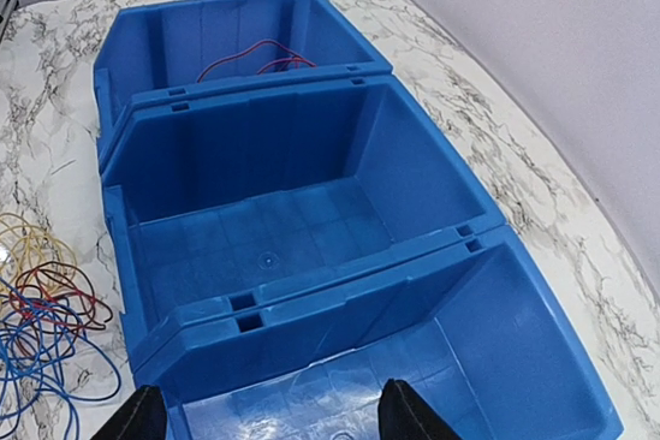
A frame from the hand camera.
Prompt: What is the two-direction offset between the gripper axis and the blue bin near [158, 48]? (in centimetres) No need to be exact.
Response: 11 centimetres to the left; 5 centimetres up

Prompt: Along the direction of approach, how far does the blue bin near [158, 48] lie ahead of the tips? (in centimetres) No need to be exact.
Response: about 34 centimetres

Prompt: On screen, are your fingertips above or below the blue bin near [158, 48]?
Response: below

